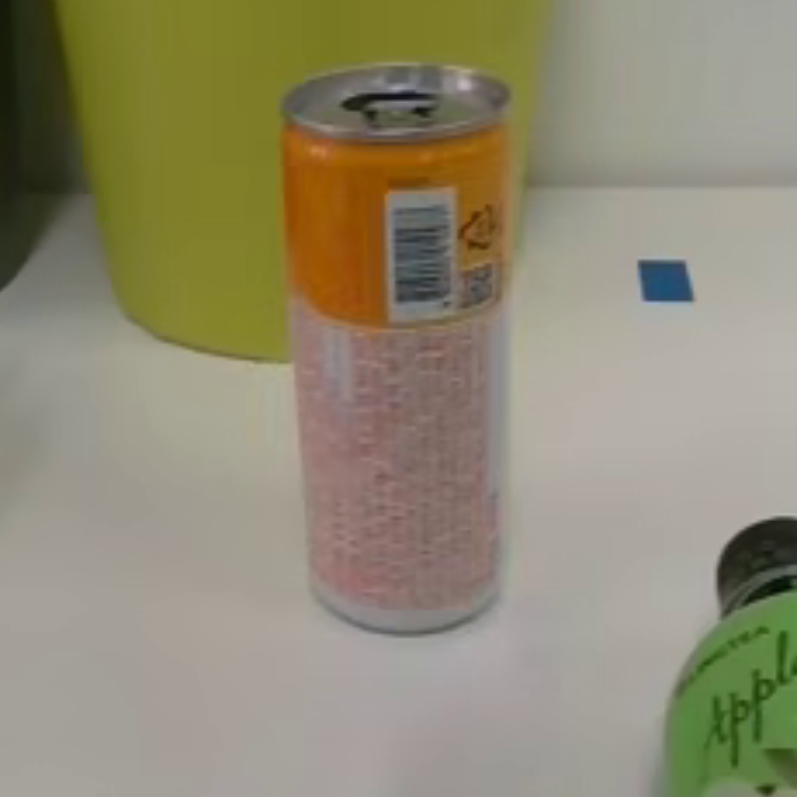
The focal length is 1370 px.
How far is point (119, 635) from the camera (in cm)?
34.7
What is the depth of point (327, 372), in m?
0.313
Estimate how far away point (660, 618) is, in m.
0.345
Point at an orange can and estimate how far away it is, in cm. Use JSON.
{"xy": [400, 355], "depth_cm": 30.3}
